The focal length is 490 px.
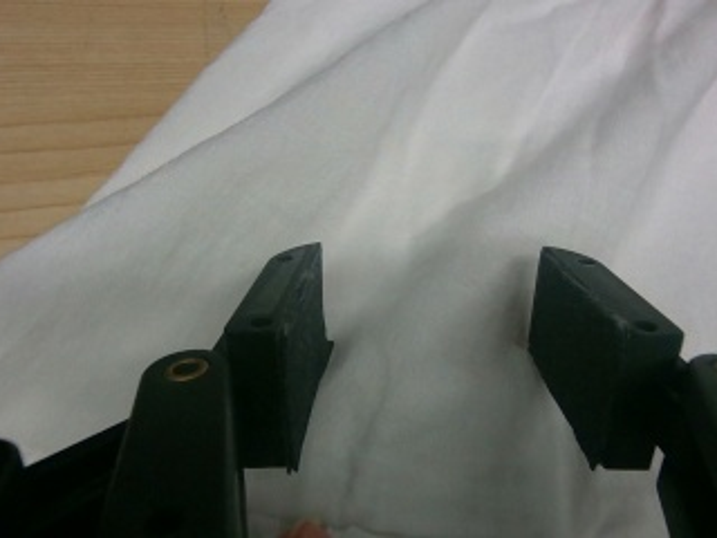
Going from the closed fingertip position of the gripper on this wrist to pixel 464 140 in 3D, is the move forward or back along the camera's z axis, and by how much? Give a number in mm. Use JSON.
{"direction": "forward", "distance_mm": 47}

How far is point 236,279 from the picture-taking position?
12.0 centimetres

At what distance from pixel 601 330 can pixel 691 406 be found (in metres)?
0.017

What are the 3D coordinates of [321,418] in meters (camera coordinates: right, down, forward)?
(-0.007, 0.030, 0.097)

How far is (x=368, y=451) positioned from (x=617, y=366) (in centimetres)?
4.9

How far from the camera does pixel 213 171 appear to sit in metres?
0.140

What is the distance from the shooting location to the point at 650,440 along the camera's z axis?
0.236 feet

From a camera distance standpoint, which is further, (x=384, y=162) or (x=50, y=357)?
(x=384, y=162)

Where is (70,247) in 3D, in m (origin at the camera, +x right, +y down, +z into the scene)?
(-0.072, -0.005, 0.125)

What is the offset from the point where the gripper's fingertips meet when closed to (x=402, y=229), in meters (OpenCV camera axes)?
(-0.004, -0.018, 0.021)

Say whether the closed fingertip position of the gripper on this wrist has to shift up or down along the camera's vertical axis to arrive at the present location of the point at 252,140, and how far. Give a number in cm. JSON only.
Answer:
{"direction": "up", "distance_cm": 4.6}

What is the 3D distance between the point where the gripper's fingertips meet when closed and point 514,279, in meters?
0.025

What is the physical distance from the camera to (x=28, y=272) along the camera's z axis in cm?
12.2

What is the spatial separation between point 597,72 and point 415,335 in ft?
0.453

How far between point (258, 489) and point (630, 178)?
144mm

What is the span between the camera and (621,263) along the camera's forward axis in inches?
5.32

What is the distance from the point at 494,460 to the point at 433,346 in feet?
0.087

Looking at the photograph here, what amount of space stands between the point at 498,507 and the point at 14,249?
127 millimetres

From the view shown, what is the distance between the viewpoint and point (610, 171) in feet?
0.510

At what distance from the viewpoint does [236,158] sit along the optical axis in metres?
0.143

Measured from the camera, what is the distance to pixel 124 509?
0.159ft

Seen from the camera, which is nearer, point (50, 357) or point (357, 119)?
point (50, 357)

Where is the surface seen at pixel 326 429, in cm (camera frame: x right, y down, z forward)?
(-0.6, 3.1, 9.6)

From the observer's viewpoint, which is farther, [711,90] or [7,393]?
[711,90]

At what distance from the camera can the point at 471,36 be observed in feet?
0.585
